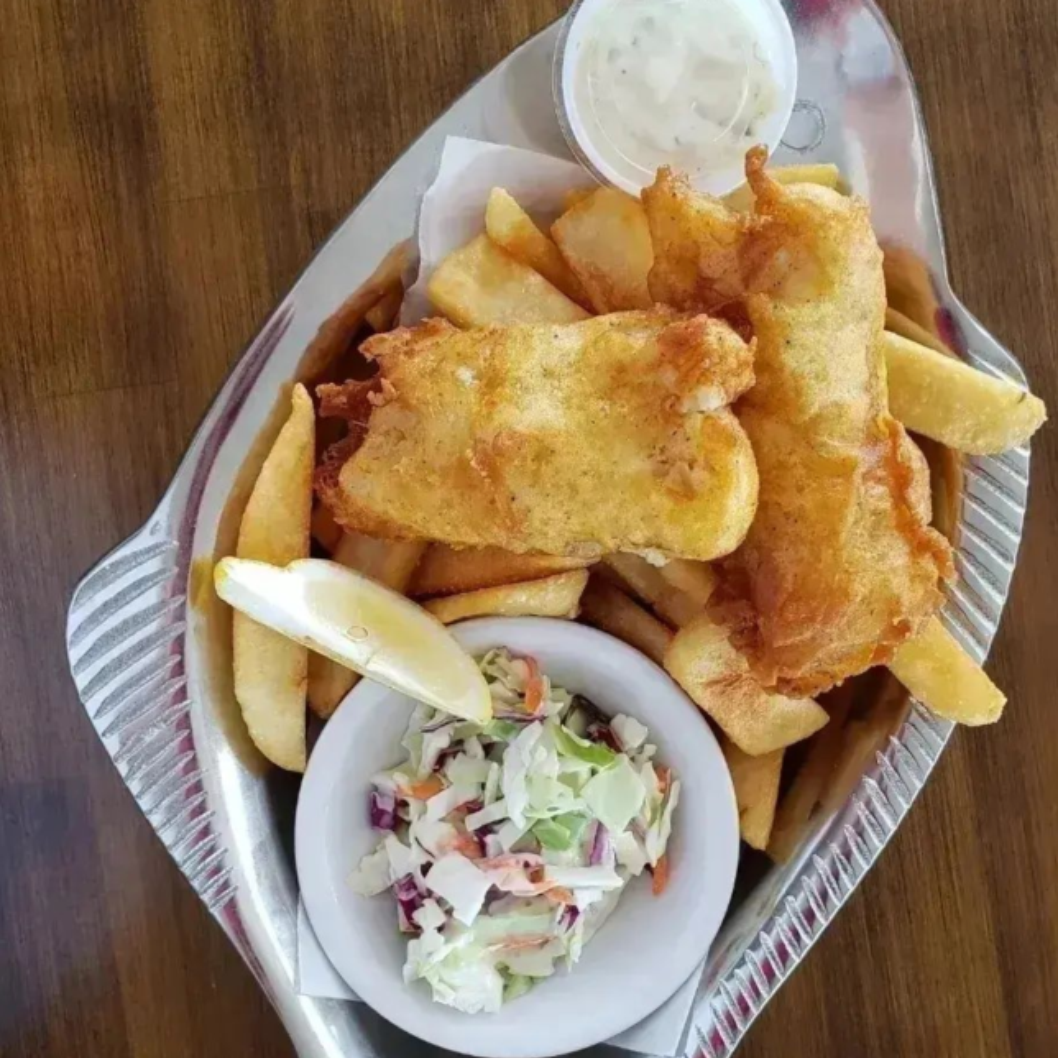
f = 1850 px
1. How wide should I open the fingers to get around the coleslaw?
~0.080 meters
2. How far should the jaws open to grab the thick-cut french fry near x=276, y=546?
~0.022 meters
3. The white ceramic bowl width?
~0.110 meters
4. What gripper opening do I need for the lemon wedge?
~0.021 meters
